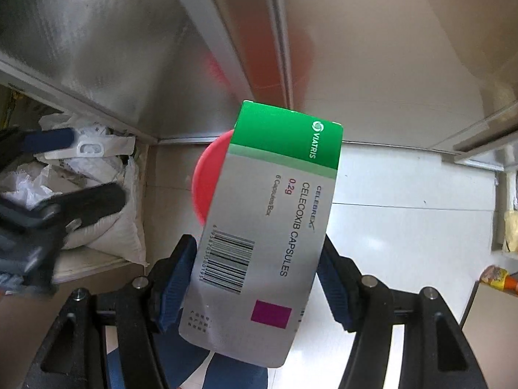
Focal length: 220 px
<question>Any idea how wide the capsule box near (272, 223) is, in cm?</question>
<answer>5.2 centimeters.</answer>
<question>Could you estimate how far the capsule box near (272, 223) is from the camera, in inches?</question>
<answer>3.7 inches.</answer>
